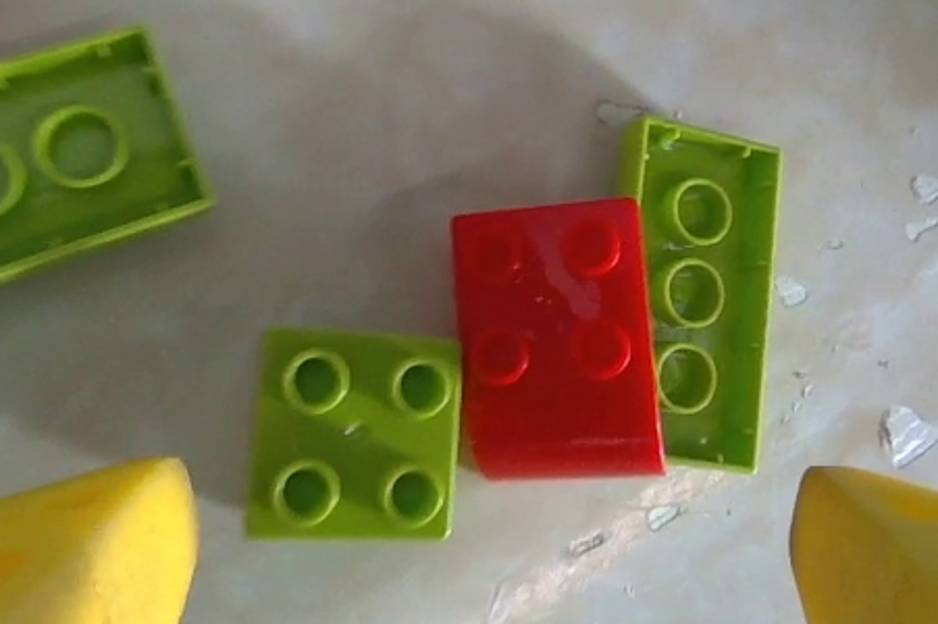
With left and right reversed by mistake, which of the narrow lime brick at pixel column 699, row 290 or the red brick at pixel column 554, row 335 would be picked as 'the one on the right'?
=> The red brick.
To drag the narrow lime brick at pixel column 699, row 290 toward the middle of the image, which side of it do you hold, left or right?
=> Left.
